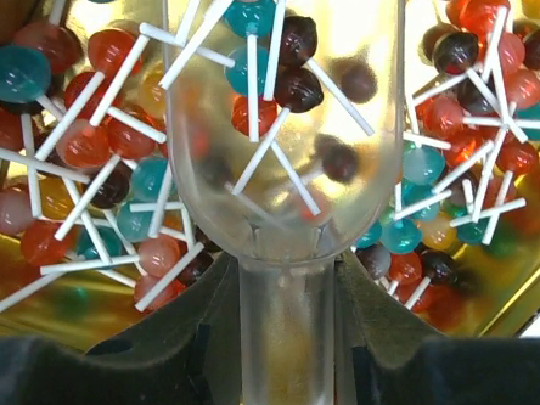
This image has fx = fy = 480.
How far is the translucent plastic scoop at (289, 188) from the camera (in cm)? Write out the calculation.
True span ~ 5.5 cm
Edge pixels: (179, 187), (391, 189)
Apparent span = sqrt((391 - 179)**2 + (189 - 187)**2) = 212 px
Depth = focal length * true span / apparent span = 480 * 5.5 / 212 = 12.5 cm
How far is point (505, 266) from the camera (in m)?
0.169
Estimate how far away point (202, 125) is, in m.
0.127
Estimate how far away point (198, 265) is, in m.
0.161
